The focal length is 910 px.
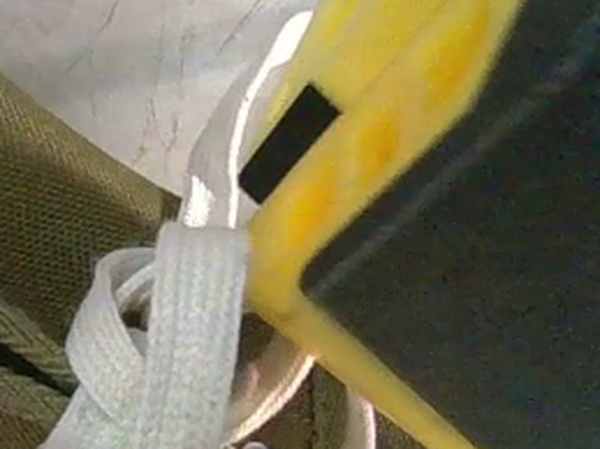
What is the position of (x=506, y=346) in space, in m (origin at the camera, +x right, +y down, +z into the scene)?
(0.018, 0.011, 0.086)

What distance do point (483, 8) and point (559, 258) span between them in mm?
22

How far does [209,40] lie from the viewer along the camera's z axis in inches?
7.69

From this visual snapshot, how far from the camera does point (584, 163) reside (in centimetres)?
7.0

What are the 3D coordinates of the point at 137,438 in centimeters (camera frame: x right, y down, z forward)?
(-1.5, 2.0, 8.2)

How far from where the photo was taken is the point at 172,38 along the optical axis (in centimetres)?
19.2

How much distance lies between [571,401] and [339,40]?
51mm

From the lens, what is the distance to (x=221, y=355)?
8.7 centimetres

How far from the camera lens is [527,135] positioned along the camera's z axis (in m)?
0.07

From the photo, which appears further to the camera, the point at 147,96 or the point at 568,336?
the point at 147,96

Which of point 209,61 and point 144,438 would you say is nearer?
point 144,438

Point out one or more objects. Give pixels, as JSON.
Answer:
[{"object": "flat lace strand", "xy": [172, 373]}]

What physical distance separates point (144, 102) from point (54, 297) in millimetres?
68

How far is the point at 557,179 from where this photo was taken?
7.2cm

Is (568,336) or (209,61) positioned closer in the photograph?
(568,336)

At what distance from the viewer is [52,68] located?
0.589 ft

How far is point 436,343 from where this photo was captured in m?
0.09

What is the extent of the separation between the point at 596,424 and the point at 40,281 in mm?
76
